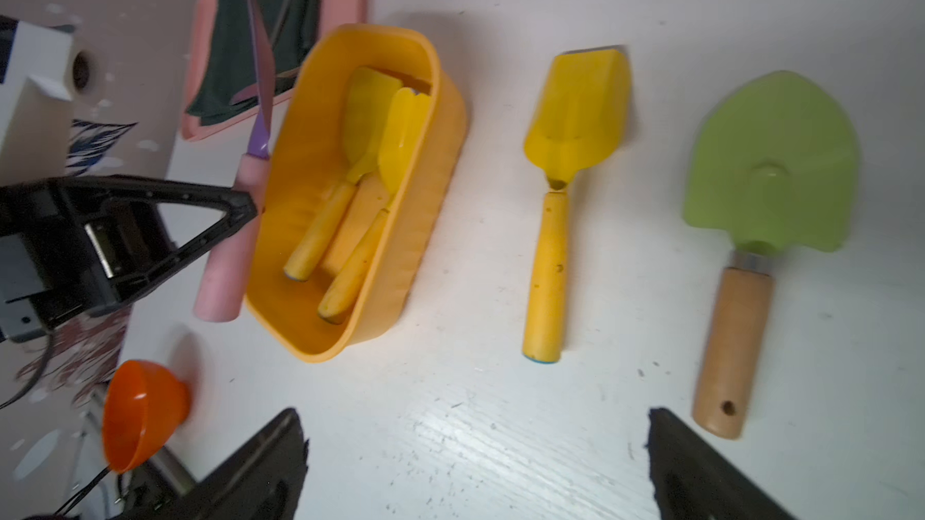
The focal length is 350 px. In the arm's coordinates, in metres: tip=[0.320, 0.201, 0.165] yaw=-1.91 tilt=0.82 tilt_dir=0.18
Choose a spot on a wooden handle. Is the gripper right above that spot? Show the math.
Wooden handle: at (723, 394)
Spot straight below the gripper: (582, 361)
Offset right in the image ≈ 0.072 m
Offset up in the image ≈ -0.008 m
Image right, in the arm's axes = (cos(yaw), sin(yaw)) = (cos(-1.91), sin(-1.91)) = (-0.333, -0.943)
Image up, in the arm's axes = (-sin(yaw), cos(yaw)) = (0.943, -0.333)
Move = offset right × image right + offset up × image up = 0.072 × (-0.333, -0.943) + (-0.008) × (0.943, -0.333) = (-0.032, -0.065) m
Goal = tip + move = (0.320, 0.201) + (-0.032, -0.065) = (0.288, 0.136) m
Length of the move = √((-0.032)² + (-0.065)²) = 0.072 m
Lined up (within 0.02 m)? 0.072 ≥ 0.02, so no
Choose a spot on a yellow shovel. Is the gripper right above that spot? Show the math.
Yellow shovel: at (581, 113)
Spot straight below the gripper: (582, 361)
Offset right in the image ≈ 0.015 m
Offset up in the image ≈ 0.146 m
Image right, in the arm's axes = (cos(yaw), sin(yaw)) = (cos(-1.91), sin(-1.91)) = (-0.333, -0.943)
Image up, in the arm's axes = (-sin(yaw), cos(yaw)) = (0.943, -0.333)
Move = offset right × image right + offset up × image up = 0.015 × (-0.333, -0.943) + 0.146 × (0.943, -0.333) = (0.133, -0.063) m
Goal = tip + move = (0.320, 0.201) + (0.133, -0.063) = (0.453, 0.138) m
Length of the move = √(0.133² + (-0.063)²) = 0.147 m
Lined up (within 0.02 m)? 0.147 ≥ 0.02, so no
